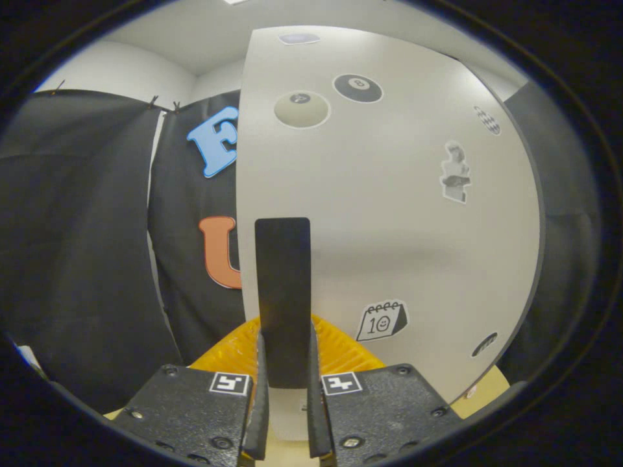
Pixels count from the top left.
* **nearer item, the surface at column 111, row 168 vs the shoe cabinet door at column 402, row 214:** shoe cabinet door at column 402, row 214
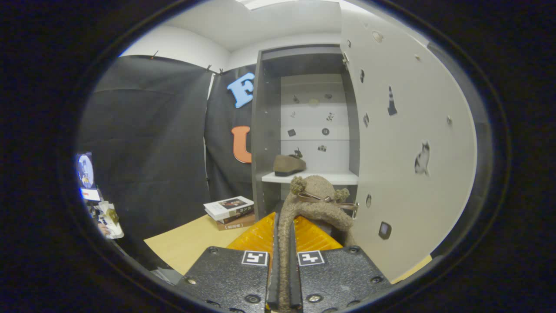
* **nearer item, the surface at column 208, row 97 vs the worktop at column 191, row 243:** worktop at column 191, row 243
